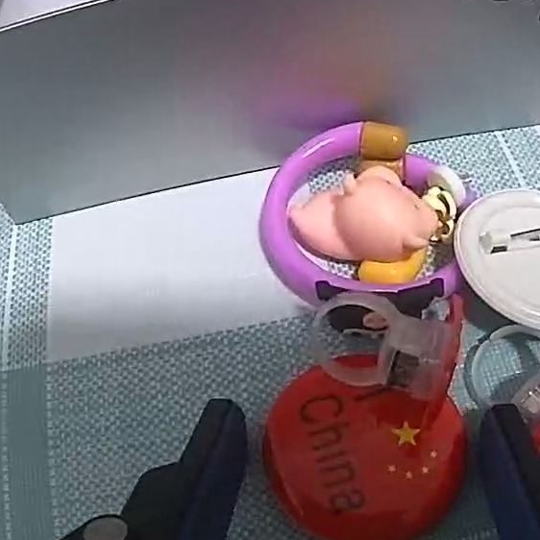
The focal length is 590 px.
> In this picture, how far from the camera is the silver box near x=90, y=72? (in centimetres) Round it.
roughly 12 centimetres
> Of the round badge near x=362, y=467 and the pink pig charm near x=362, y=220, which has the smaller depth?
the round badge
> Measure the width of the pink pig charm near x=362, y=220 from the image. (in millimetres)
roughly 26 millimetres
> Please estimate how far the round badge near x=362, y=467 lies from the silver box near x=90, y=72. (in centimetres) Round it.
roughly 10 centimetres
